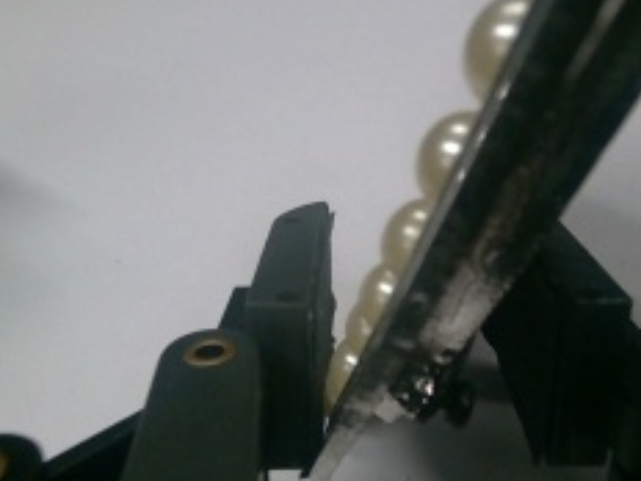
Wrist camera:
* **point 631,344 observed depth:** 6.9 centimeters
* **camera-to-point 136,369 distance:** 17.6 centimeters
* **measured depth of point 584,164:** 4.3 centimeters
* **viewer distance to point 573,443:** 7.7 centimeters
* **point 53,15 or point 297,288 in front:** point 297,288
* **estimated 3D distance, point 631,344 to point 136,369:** 14.1 centimeters
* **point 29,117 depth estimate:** 28.8 centimeters
